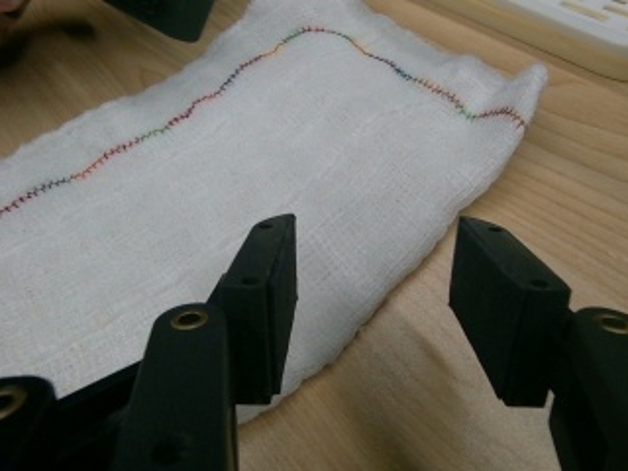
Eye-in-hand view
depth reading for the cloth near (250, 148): 17 centimeters
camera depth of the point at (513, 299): 7 centimeters
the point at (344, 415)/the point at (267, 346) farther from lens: The point at (344, 415)
